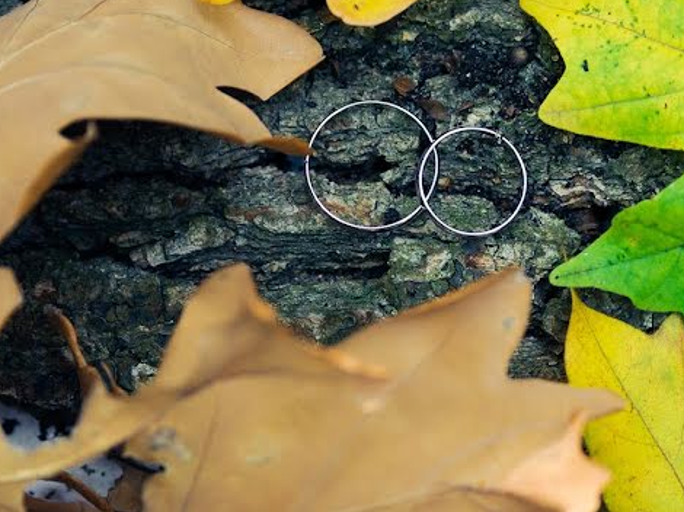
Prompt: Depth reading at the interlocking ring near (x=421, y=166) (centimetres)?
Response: 23.2 cm

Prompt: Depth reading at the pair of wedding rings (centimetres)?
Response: 23.2 cm

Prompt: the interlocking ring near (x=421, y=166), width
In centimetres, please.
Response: 2.1 cm

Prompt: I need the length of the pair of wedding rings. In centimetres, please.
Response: 3.5 cm

